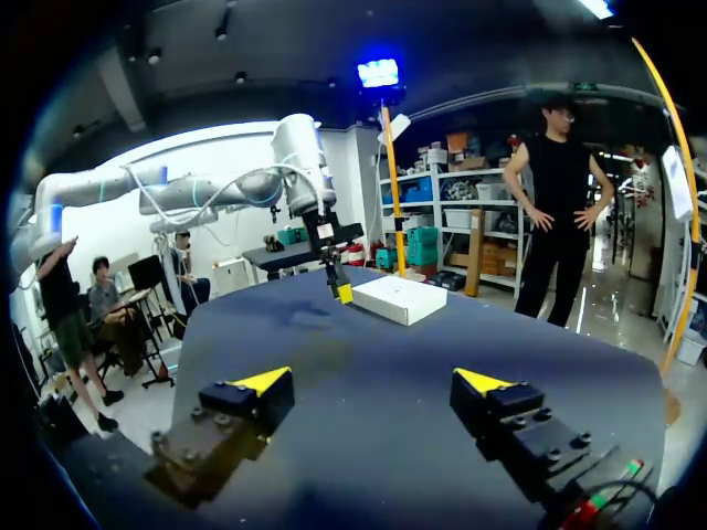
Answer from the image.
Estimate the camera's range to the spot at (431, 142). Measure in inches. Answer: approximately 121.3 inches
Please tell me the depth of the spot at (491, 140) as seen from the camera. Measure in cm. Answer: approximately 198.6 centimetres
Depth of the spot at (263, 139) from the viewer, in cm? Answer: approximately 276.4 centimetres
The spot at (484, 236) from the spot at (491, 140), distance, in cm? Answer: approximately 115.9 centimetres
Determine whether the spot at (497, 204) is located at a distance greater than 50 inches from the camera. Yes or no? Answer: yes
